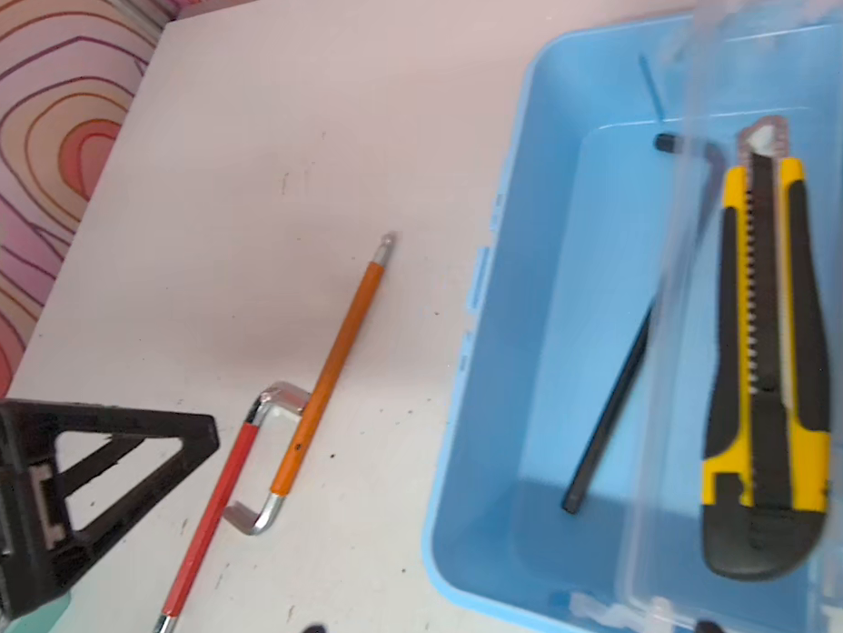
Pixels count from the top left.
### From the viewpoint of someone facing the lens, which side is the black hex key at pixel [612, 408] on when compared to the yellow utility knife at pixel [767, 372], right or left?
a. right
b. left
a

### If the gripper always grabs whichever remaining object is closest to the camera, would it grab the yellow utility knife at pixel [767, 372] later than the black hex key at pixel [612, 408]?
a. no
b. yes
a

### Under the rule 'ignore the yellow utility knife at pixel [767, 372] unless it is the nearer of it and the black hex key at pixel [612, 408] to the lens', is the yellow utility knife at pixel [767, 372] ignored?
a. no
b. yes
a

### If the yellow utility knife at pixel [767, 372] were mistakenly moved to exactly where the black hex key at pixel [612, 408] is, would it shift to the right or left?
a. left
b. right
a

